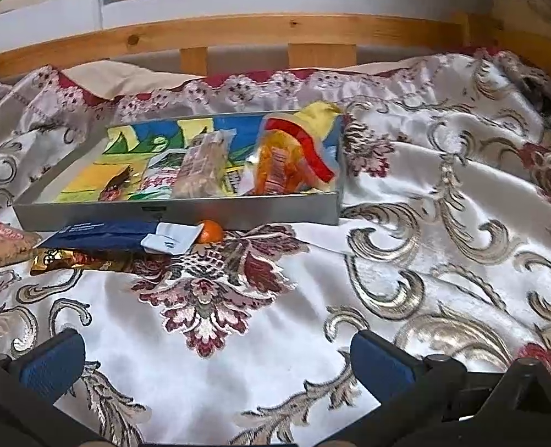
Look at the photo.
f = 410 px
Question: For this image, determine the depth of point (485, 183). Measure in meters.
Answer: around 0.34 m

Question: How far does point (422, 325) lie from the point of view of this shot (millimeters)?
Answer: around 238 mm

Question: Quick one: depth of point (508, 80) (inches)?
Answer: around 17 in

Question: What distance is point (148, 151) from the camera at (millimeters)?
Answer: around 563 mm

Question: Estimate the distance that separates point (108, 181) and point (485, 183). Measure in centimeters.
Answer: around 44 cm

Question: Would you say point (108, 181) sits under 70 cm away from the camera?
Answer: yes

